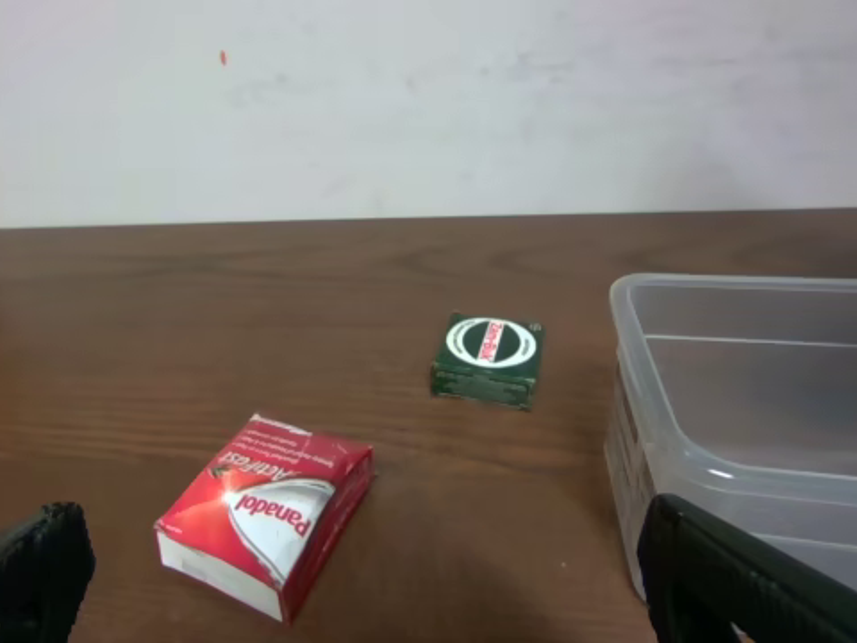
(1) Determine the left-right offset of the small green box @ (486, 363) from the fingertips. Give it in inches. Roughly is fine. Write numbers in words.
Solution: right three inches
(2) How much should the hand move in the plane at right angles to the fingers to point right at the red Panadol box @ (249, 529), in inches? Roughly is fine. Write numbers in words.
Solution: left two inches / down five inches
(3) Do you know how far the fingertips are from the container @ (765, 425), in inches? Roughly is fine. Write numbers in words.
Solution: thirteen inches
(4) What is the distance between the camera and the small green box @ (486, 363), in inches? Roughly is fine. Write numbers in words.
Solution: fourteen inches
